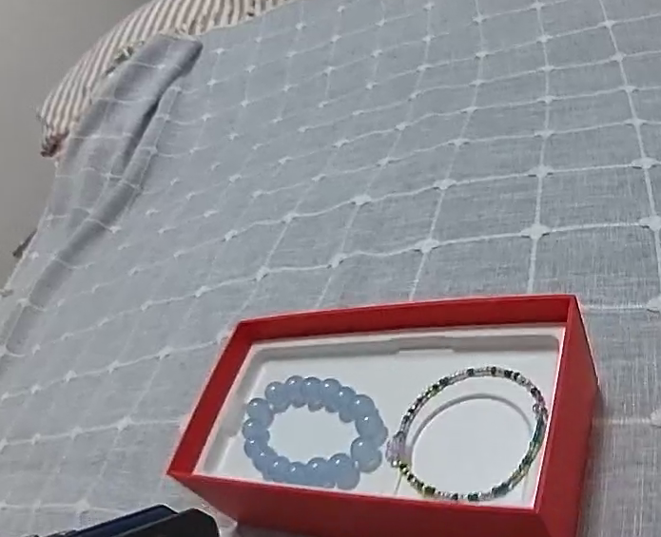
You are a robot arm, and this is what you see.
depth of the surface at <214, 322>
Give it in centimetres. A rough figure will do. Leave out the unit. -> 45
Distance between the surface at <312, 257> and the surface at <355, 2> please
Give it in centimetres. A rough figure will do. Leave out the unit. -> 57
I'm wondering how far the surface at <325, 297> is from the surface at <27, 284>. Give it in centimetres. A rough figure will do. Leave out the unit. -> 59
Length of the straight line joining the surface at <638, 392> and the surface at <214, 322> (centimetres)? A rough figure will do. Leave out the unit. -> 32
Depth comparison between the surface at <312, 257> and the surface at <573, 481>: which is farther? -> surface at <312, 257>
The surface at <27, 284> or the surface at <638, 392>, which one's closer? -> surface at <638, 392>
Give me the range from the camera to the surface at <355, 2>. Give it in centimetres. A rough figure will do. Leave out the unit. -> 84
